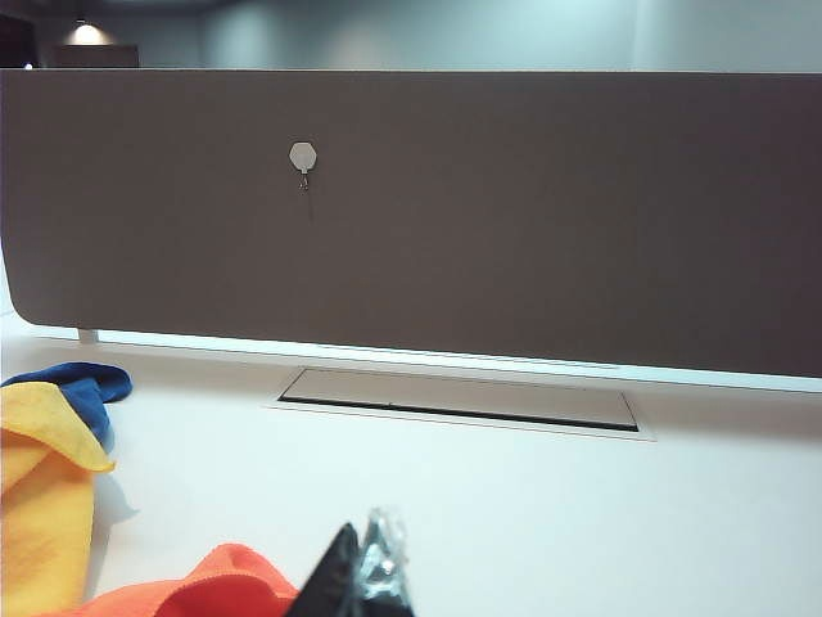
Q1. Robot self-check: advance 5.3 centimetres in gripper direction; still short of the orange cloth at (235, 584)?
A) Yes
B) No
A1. A

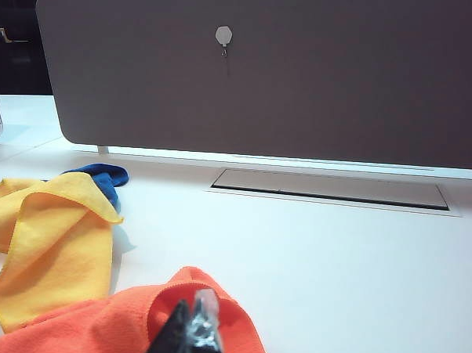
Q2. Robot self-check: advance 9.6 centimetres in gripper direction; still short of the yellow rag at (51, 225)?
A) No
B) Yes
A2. B

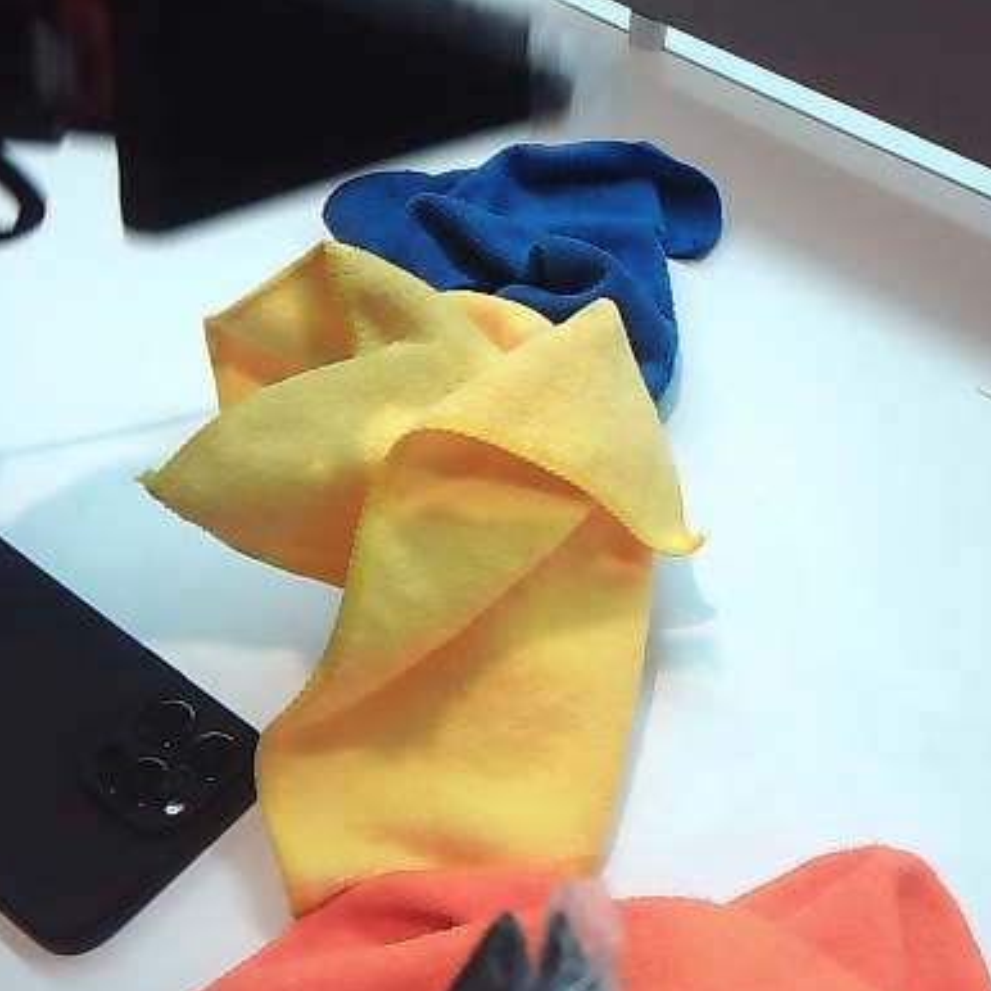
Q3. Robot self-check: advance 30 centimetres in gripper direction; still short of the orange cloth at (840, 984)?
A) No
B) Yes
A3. A

